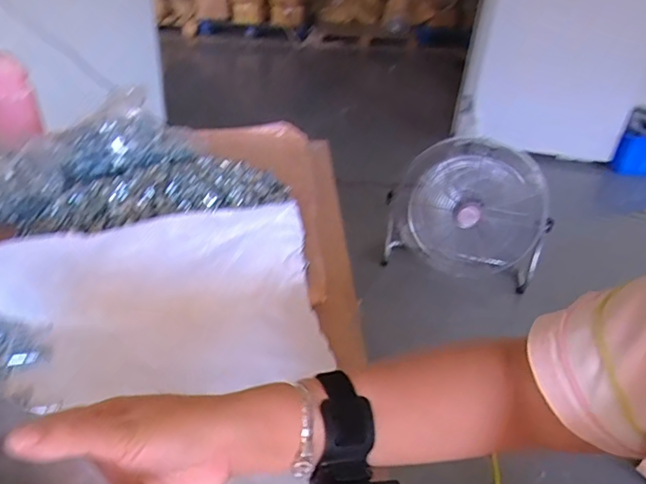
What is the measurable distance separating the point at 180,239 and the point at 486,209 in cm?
132.8

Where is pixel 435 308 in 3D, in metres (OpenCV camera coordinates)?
(0.411, 0.245, 1.897)

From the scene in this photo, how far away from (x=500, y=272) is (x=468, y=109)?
1.043 m

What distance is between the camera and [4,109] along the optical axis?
2.812 ft

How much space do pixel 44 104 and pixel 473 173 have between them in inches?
55.36

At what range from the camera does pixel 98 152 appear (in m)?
0.775

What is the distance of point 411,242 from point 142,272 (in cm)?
146.5

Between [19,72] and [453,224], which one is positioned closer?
[19,72]

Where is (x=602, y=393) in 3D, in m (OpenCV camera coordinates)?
(0.154, 0.084, 0.287)

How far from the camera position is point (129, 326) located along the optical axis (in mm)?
560

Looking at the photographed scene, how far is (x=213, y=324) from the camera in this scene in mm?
585

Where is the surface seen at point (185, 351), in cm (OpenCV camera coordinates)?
(-15.4, 12.3, 57.2)

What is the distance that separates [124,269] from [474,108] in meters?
2.230

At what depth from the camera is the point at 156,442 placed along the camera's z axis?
0.304 meters

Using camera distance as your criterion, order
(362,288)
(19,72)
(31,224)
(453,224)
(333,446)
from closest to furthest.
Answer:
(333,446)
(31,224)
(19,72)
(453,224)
(362,288)

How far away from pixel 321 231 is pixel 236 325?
0.225 m

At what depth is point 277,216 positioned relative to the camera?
1.918 feet

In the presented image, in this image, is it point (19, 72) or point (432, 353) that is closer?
point (432, 353)

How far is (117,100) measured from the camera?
83.3 cm

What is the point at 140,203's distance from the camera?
672mm

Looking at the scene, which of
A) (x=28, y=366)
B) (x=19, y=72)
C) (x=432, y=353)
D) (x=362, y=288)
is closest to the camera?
(x=432, y=353)

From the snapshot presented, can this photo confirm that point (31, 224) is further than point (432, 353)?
Yes

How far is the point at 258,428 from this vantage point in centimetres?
32.9
